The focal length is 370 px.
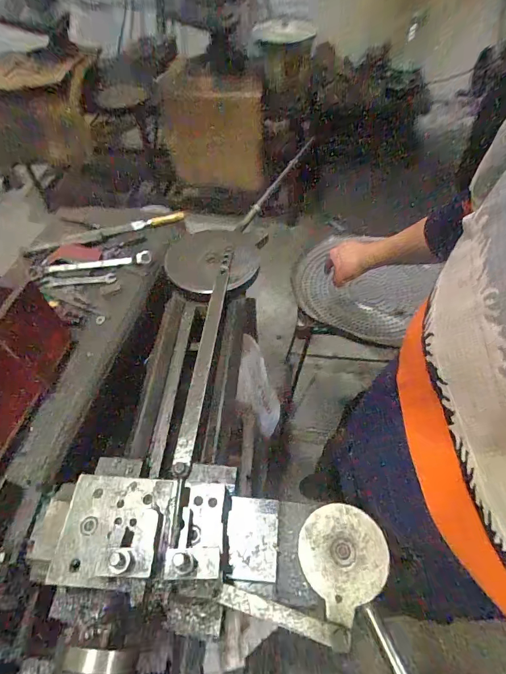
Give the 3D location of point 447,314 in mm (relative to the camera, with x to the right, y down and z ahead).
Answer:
(146, -17, 281)

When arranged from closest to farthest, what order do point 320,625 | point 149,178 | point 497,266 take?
point 497,266, point 320,625, point 149,178

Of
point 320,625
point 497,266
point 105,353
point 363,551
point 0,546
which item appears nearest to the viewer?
point 497,266

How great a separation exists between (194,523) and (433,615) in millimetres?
267

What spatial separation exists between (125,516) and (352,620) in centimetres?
26.6

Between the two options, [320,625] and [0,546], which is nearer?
[320,625]

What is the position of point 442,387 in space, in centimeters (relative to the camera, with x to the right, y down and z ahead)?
(14.1, 3.7, 27.7)

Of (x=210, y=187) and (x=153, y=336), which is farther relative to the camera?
(x=210, y=187)

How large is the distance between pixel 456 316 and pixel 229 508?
0.349m

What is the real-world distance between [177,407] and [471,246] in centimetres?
49.2

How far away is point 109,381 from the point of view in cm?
63.7

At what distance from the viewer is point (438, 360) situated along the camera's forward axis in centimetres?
28.2

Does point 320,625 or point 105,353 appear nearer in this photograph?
point 320,625

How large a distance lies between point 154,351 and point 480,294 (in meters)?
0.549

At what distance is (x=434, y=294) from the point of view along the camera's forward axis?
1.011 feet

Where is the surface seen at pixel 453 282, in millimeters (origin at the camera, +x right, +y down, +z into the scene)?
(151, -41, 282)

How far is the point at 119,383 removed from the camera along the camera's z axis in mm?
640

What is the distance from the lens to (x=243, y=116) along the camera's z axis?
542mm

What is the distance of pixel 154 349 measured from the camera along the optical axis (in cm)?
68.3

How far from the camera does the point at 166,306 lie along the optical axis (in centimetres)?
72.1

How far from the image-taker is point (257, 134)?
0.588m

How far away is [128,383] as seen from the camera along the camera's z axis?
2.119 feet

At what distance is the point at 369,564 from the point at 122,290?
2.061 ft
